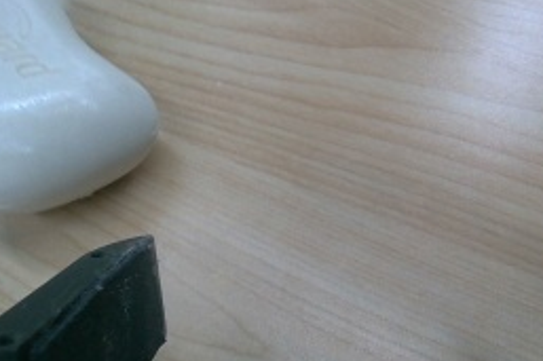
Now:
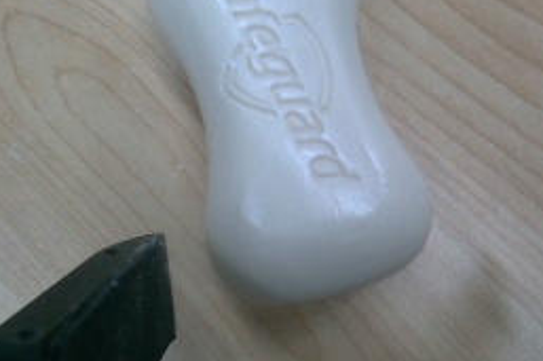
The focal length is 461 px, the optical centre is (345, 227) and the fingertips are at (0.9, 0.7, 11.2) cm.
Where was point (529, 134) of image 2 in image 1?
[249, 70]
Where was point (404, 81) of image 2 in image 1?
[137, 62]
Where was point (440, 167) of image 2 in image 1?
[180, 105]
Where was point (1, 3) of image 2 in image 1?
out of view
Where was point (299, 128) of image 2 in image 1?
[4, 51]
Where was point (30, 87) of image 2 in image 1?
out of view
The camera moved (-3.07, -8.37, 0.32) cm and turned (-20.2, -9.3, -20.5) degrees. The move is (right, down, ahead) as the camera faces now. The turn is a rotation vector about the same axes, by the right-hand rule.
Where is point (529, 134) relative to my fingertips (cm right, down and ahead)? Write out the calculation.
In image 1: (249, 70)
Lens distortion: small
With the camera's turn undone = (249, 70) rotated by (20.2, 9.3, 20.5) degrees = (418, -157)
Shift in y = -157 − 134 = -291 px
Pixels from centre = -157 − 227 = -384 px
Depth = (focal length × move down − pixels from centre × move ahead) ÷ shift = (461 × (-8.37) − (-384) × 0.32) ÷ (-291) = (-3858.57 − (-122.88)) ÷ (-291) = -3735.69 ÷ (-291) = 12.8 cm
Right of the camera = (x − centre x) × depth ÷ focal length = (529 − 345) × 12.8 ÷ 461 = 5.1 cm
Down from the camera = (y − centre y) × depth ÷ focal length = (134 − 227) × 12.8 ÷ 461 = -2.6 cm
From the fingertips = (right, down, depth) − fingertips = (5.1, -2.6, 12.8) − (0.9, 0.7, 11.2) = (4.2, -3.3, 1.6) cm
Would the fingertips close on that exact spot? no
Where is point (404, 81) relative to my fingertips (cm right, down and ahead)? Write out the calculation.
In image 1: (137, 62)
Lens distortion: small
With the camera's turn undone = (137, 62) rotated by (20.2, 9.3, 20.5) degrees = (296, -207)
Shift in y = -207 − 81 = -288 px
Pixels from centre = -207 − 227 = -434 px
Depth = (focal length × move down − pixels from centre × move ahead) ÷ shift = (461 × (-8.37) − (-434) × 0.32) ÷ (-288) = (-3858.57 − (-138.88)) ÷ (-288) = -3719.69 ÷ (-288) = 12.9 cm
Right of the camera = (x − centre x) × depth ÷ focal length = (404 − 345) × 12.9 ÷ 461 = 1.7 cm
Down from the camera = (y − centre y) × depth ÷ focal length = (81 − 227) × 12.9 ÷ 461 = -4.1 cm
From the fingertips = (right, down, depth) − fingertips = (1.7, -4.1, 12.9) − (0.9, 0.7, 11.2) = (0.8, -4.8, 1.7) cm
Would the fingertips close on that exact spot? no
